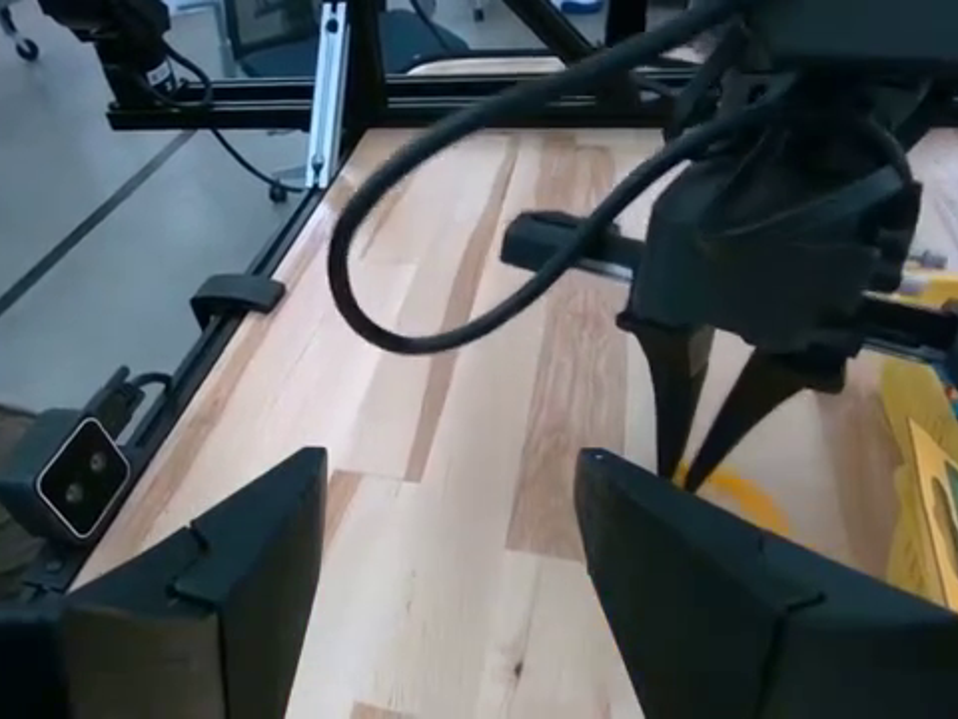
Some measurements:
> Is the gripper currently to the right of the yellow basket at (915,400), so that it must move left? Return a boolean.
false
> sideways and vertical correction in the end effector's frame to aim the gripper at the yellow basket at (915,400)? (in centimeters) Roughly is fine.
right: 20 and down: 5
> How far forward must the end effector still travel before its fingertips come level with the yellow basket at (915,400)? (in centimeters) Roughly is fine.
14
